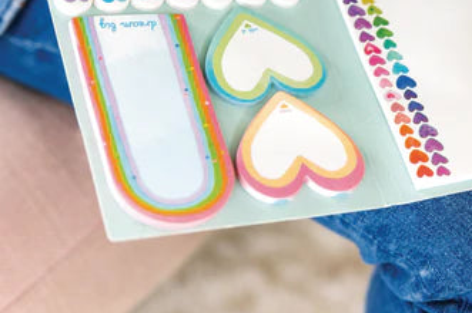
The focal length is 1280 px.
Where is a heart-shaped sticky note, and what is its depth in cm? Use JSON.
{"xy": [295, 152], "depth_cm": 50.7}
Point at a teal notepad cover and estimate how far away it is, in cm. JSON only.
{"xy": [354, 66], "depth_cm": 54.6}
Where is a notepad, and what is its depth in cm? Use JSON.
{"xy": [307, 57], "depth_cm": 53.6}
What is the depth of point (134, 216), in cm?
47.7
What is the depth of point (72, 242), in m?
0.60
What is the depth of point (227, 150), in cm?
50.4
